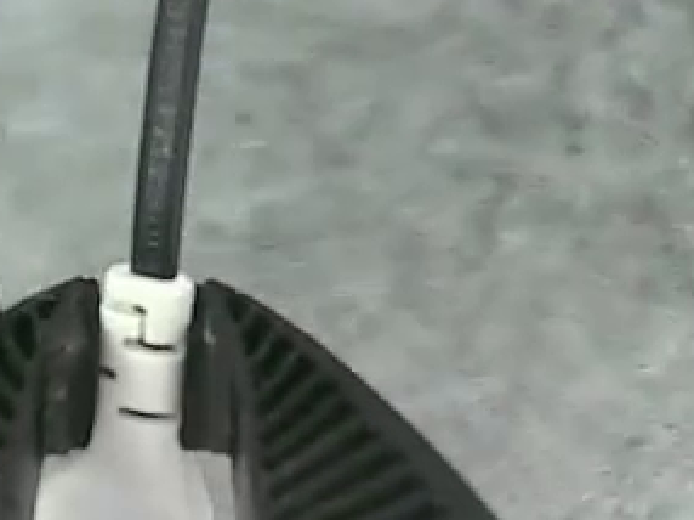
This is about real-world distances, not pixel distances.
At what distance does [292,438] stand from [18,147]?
0.079 meters

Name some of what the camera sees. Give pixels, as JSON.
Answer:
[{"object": "white two-prong plug", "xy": [124, 516]}]

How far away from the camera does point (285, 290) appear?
0.186 m

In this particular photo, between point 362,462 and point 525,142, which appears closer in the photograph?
point 362,462

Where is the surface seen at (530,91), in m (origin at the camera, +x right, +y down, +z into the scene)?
(0.029, -0.027, 0.180)

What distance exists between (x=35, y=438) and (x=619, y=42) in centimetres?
11.4

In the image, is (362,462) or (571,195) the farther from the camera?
(571,195)

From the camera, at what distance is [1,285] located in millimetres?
174

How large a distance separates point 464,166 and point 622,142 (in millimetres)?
26

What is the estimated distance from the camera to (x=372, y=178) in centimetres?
18.0

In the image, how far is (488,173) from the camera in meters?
0.184

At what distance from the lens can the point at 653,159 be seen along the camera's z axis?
0.190m

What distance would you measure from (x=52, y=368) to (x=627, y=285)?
0.114 meters

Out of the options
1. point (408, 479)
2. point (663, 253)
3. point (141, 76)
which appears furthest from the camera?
point (663, 253)

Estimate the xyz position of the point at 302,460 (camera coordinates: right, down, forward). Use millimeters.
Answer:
(-4, 18, 106)

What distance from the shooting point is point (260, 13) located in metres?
0.164

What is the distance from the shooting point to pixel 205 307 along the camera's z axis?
0.425 ft

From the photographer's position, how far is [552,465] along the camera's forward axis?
0.693ft
